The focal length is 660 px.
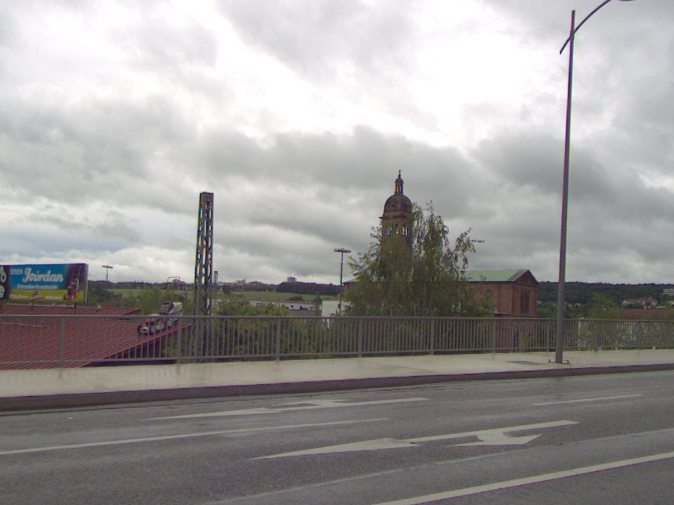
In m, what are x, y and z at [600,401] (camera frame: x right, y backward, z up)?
(3.07, -8.16, -1.71)

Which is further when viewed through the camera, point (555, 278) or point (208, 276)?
point (208, 276)

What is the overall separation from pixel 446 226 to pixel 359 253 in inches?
245

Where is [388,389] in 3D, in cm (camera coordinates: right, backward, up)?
(64, -857, -169)

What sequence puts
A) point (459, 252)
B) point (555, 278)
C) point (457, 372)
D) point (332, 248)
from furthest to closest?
point (332, 248) > point (459, 252) > point (555, 278) > point (457, 372)

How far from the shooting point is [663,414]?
731 centimetres

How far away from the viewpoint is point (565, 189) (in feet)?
58.4

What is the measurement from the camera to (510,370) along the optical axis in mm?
12767

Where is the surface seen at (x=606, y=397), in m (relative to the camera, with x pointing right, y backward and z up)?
(3.41, -8.85, -1.79)

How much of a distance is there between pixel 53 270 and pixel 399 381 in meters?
29.7

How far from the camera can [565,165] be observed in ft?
58.0

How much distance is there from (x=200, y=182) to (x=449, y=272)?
38.2 ft

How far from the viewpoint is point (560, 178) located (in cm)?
1776

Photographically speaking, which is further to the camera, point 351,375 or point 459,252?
point 459,252

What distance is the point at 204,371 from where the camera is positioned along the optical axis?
33.2 ft

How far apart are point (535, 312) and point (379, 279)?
10849 millimetres

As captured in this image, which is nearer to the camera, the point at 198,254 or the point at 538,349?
the point at 538,349

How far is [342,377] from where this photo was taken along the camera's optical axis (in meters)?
10.1

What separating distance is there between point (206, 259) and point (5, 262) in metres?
21.8

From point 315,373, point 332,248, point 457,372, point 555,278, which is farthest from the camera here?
point 332,248

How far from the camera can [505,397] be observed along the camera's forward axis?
8.19 meters

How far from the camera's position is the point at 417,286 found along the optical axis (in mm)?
29120

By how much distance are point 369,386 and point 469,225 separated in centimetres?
1990
